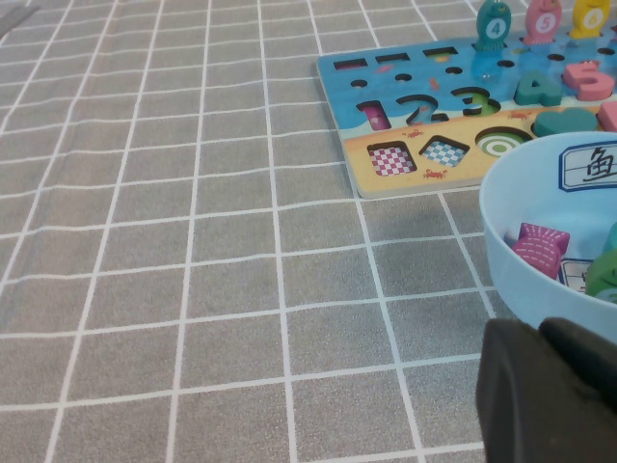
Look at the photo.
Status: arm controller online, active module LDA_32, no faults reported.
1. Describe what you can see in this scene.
A grey tiled surface fills most of the view, with a colourful puzzle board holding numbers and shapes near the top right. A pale blue bowl with small colourful items inside sits at the right edge. A dark part of what is likely the gripper shows in the bottom right corner.
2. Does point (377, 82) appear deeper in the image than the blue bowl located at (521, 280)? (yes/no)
Yes
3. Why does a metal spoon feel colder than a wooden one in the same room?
Metal conducts heat away from your hand faster than wood does.
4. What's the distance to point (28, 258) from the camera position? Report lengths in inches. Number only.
14.2
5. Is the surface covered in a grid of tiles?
Yes, it is covered in greyish tiles with pale lines between them.
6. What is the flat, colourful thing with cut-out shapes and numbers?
It is a children's puzzle board.
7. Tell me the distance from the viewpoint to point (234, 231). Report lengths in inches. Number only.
14.3
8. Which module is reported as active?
LDA_32
